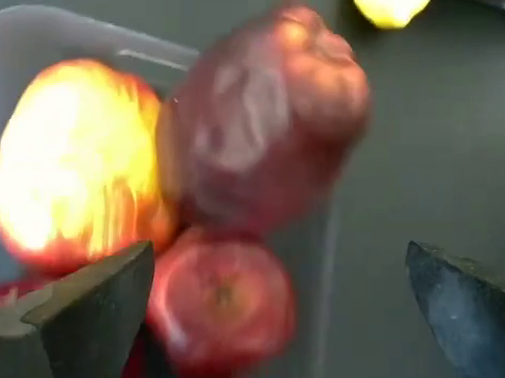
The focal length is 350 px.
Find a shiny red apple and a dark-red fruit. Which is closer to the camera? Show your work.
Shiny red apple: at (221, 312), depth ≈ 12.4 cm
Dark-red fruit: at (263, 116), depth ≈ 8.6 cm
Compare the depths: 8.6 < 12.4
Answer: dark-red fruit
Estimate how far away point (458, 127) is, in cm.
29.2
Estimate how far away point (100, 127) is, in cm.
12.4
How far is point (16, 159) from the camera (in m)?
0.12
